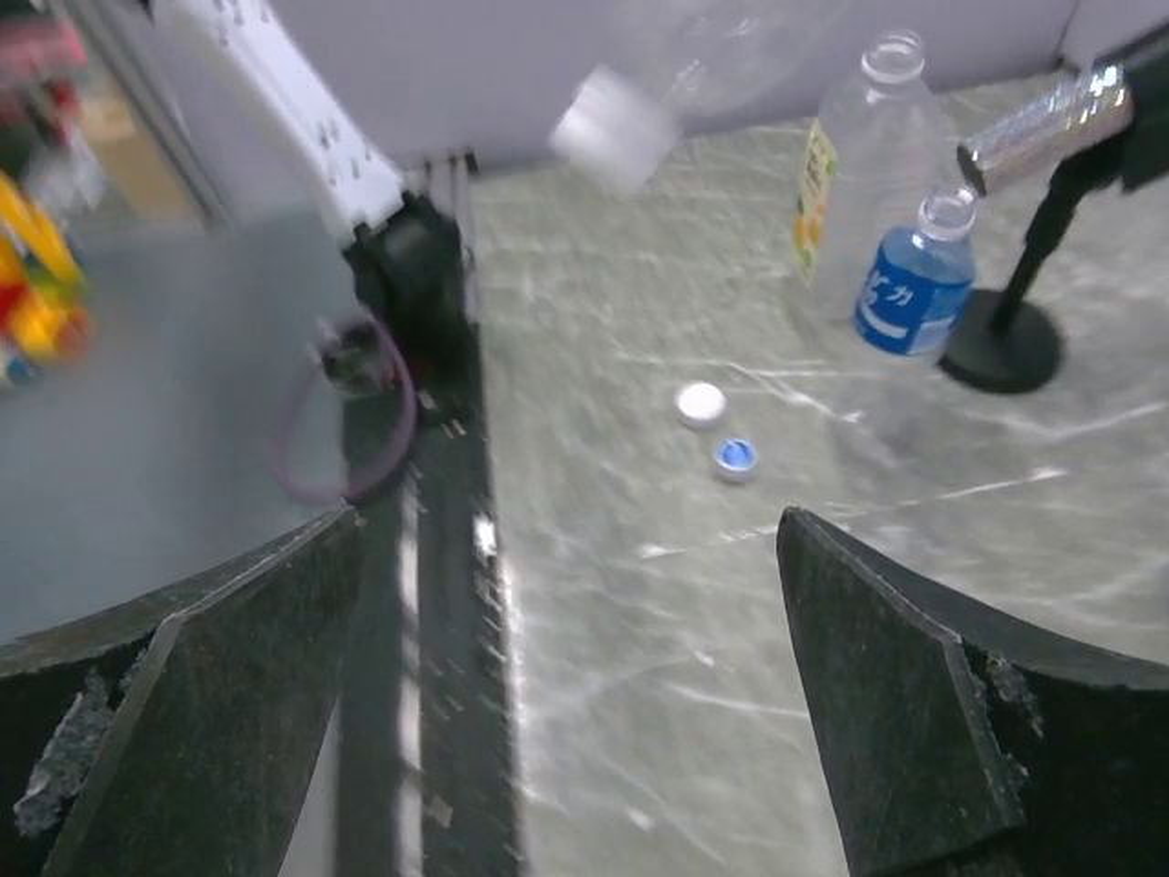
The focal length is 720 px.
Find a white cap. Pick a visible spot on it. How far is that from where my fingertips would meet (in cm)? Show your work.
Where the fingertips would meet: at (572, 524), depth ≈ 14.9 cm
White cap: at (700, 402), depth ≈ 59.1 cm
Forward = object depth − fingertip depth = 59.1 − 14.9 = 44.2 cm
Right of the fingertips ≈ 8.9 cm
Down from the fingertips ≈ -4.5 cm
Distance = √(forward² + right² + down²) = √(44.2² + 8.9² + (-4.5)²) = 45.3 cm
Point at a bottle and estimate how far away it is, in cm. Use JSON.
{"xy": [879, 137], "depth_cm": 50.1}
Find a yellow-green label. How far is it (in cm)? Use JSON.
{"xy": [817, 172], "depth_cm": 55.7}
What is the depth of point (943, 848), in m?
0.08
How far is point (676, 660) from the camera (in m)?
0.48
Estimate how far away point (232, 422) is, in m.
0.65
